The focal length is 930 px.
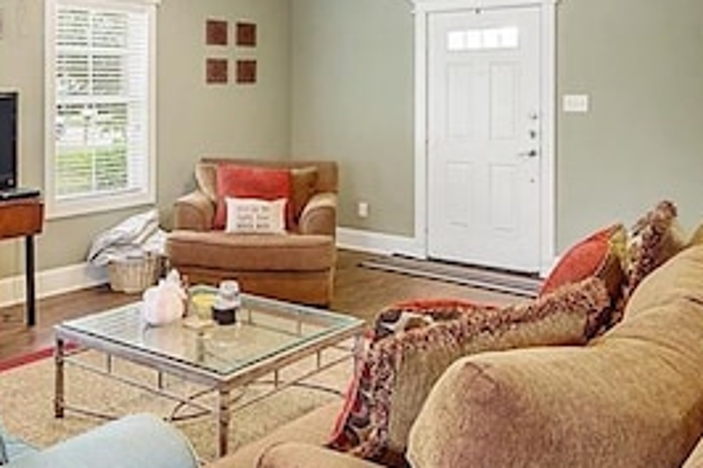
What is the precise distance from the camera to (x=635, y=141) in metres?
6.75

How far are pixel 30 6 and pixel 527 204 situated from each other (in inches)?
151

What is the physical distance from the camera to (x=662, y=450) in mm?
1590

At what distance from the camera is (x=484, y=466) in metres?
1.47

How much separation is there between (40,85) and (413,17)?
3151mm

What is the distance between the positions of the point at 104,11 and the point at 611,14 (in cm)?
349

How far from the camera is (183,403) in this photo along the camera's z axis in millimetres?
3599

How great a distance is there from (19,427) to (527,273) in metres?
4.53

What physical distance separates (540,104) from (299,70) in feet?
7.02

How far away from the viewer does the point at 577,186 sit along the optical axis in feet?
22.9

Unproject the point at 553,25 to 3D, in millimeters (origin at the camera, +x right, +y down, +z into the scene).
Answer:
(1402, -1494, 6953)

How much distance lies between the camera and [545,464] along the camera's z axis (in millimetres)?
1475

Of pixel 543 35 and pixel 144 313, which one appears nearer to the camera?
pixel 144 313

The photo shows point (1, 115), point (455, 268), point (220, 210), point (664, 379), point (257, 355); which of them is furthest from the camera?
point (455, 268)

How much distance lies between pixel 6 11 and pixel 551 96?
387cm

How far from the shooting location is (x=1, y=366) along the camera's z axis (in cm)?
431

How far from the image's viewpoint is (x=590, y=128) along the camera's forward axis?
6909mm

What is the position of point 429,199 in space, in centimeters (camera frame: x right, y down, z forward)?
(59, -28, 766)

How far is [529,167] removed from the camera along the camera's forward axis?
7172 mm

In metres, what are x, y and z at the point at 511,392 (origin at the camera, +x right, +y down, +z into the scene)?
(0.23, 0.23, 1.44)

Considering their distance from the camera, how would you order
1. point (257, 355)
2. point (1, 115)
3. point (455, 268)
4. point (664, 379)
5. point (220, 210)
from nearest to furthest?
point (664, 379) < point (257, 355) < point (1, 115) < point (220, 210) < point (455, 268)

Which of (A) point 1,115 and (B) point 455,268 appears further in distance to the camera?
(B) point 455,268
